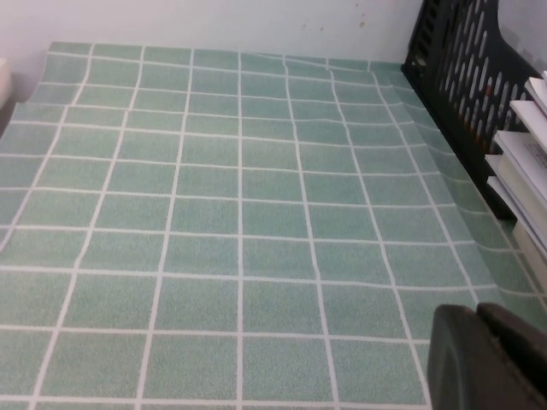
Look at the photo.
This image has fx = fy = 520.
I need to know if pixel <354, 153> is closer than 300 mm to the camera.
Nope.
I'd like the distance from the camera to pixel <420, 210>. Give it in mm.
About 397 mm.
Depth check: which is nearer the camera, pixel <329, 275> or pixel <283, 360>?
Pixel <283, 360>.
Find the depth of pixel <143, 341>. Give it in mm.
About 284 mm.
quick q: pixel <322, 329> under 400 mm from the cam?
Yep.
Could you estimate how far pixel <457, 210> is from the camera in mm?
About 398 mm.
